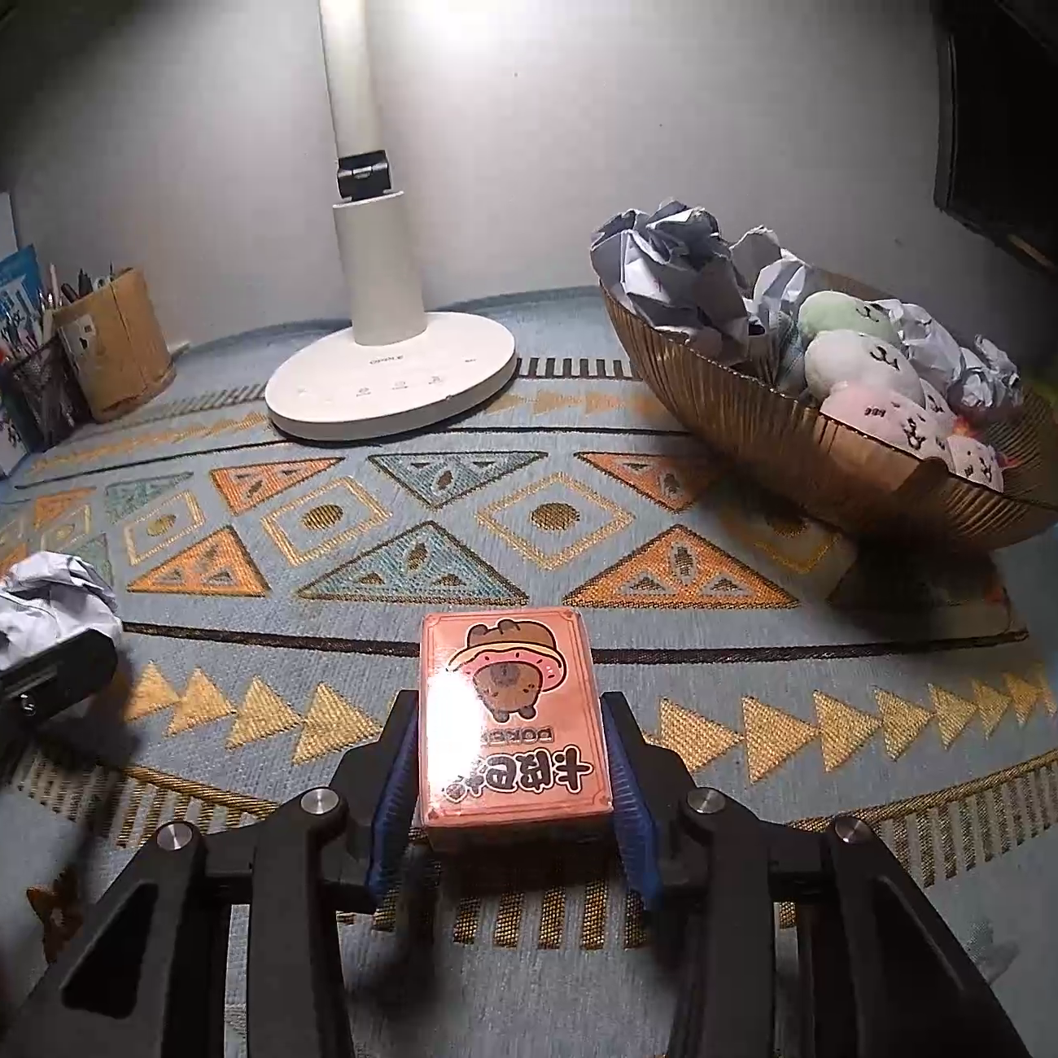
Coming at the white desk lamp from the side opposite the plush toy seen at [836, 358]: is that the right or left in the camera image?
Left.
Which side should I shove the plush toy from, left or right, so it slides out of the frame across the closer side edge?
Left.
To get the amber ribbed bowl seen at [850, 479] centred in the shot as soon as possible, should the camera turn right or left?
Right.
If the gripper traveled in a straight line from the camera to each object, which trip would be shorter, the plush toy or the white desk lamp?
The plush toy.
